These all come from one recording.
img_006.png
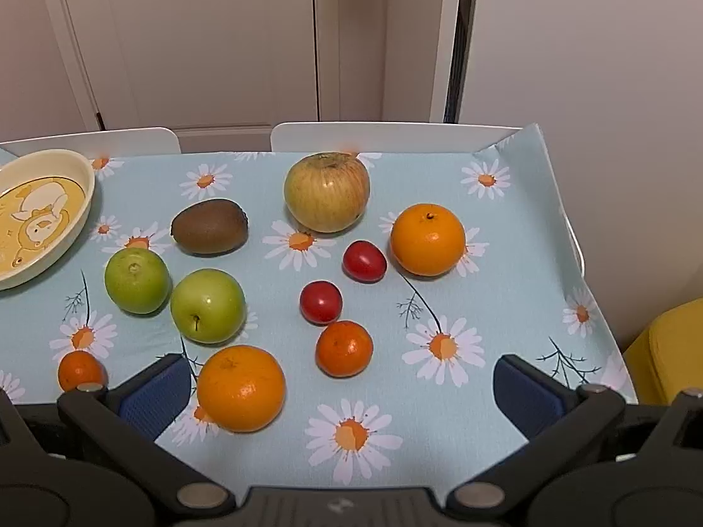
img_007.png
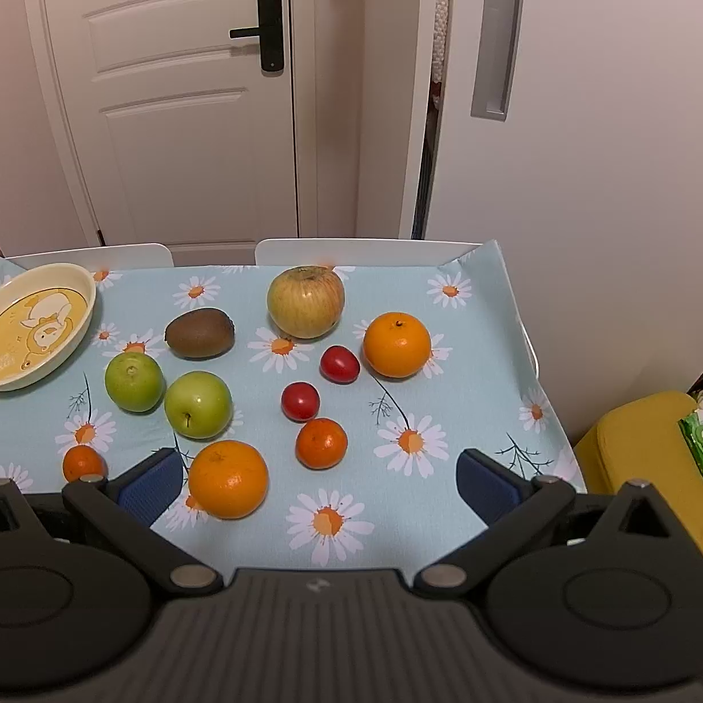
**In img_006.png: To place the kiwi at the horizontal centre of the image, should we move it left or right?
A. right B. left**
A

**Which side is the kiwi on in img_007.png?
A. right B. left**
B

